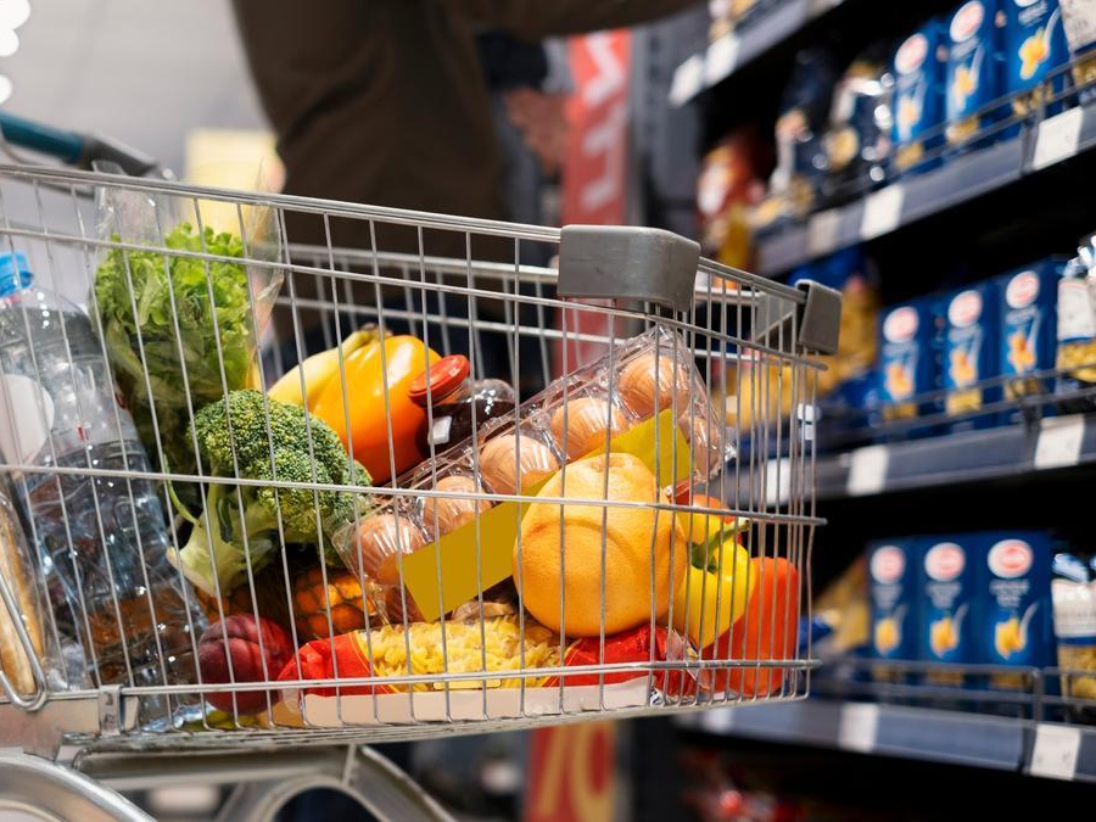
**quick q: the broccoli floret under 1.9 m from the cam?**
yes

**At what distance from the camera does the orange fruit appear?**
Relative to the camera, the orange fruit sits at a depth of 1.17 m.

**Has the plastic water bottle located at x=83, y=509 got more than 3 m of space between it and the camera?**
no

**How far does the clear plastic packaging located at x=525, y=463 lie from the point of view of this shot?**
From the viewpoint of this photo, the clear plastic packaging located at x=525, y=463 is 1.22 m away.

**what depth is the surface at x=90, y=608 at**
The range from the camera to the surface at x=90, y=608 is 1.25 m.

